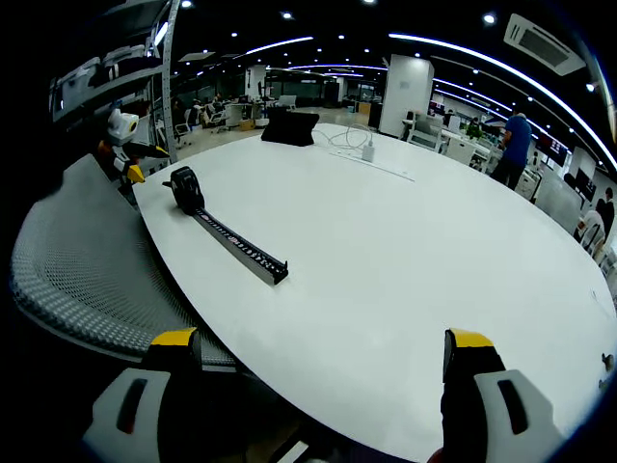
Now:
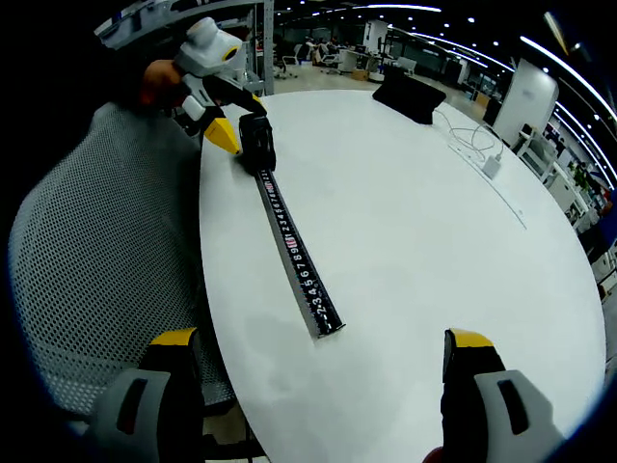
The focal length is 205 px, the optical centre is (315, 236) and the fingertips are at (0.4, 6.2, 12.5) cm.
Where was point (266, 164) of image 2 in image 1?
[197, 204]
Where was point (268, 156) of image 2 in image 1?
[197, 198]
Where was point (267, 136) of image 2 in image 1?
[194, 181]
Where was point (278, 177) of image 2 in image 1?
[208, 211]
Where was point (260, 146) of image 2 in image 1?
[192, 189]
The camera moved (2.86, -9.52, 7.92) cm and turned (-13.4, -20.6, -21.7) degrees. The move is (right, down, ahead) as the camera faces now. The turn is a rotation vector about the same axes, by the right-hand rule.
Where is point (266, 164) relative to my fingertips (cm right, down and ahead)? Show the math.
Same point in image 1: (197, 204)
Lens distortion: too large to triangulate
Depth ~ 28.8 cm
Right of the camera ~ -7.4 cm
Down from the camera ~ -10.9 cm
Offset = (right, down, depth) - fingertips = (-7.4, -10.9, 28.8) - (0.4, 6.2, 12.5) = (-7.8, -17.1, 16.3) cm
Would closing now pinch that exact spot? no
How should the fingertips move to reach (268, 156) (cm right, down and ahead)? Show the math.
Same point in image 1: (197, 198)
Lens distortion: too large to triangulate
Depth ~ 28.2 cm
Right of the camera ~ -7.0 cm
Down from the camera ~ -11.9 cm
Offset = (right, down, depth) - fingertips = (-7.0, -11.9, 28.2) - (0.4, 6.2, 12.5) = (-7.4, -18.1, 15.7) cm
Would closing now pinch that exact spot? no
